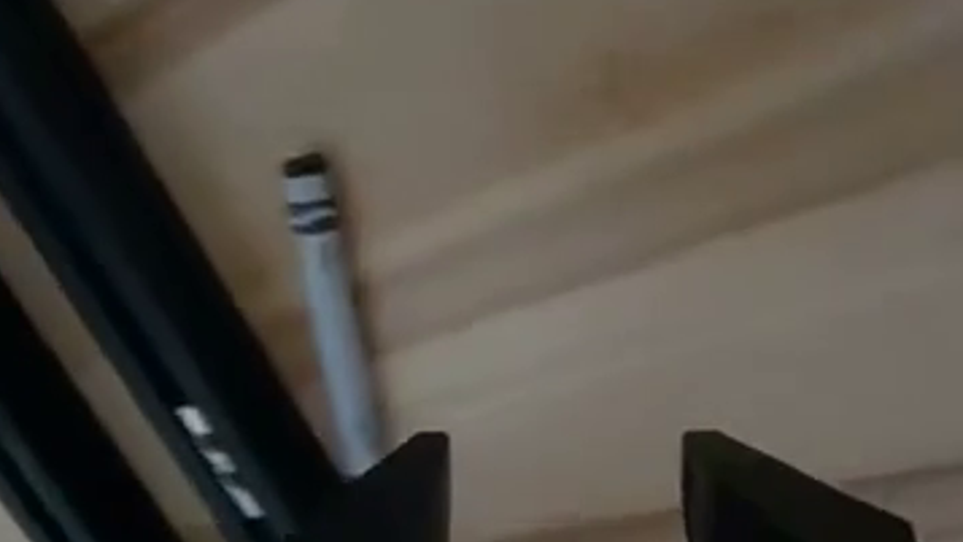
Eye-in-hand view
**Question:** If the next step is backing off from the single grey-white crayon near (x=330, y=295), which way, right or left in the camera image, should the gripper head?
**Answer:** right

**Question:** If the arm reached for the image centre instead of the single grey-white crayon near (x=330, y=295), which way would it be off from the single grey-white crayon near (x=330, y=295), left or right?
**Answer:** right

